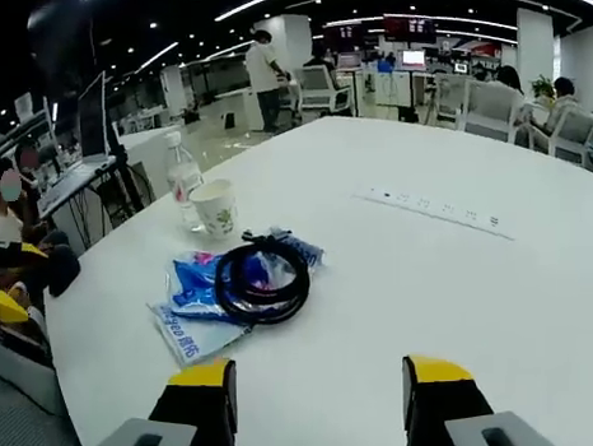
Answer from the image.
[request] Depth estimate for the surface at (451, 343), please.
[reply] Roughly 21 cm.
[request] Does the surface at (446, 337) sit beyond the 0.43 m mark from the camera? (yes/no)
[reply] no
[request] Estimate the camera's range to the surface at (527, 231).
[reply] Somewhere near 32 cm.
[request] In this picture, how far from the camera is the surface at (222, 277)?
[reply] Close to 31 cm.
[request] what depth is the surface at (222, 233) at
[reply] Close to 41 cm.
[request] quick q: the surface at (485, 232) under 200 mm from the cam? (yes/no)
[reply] no
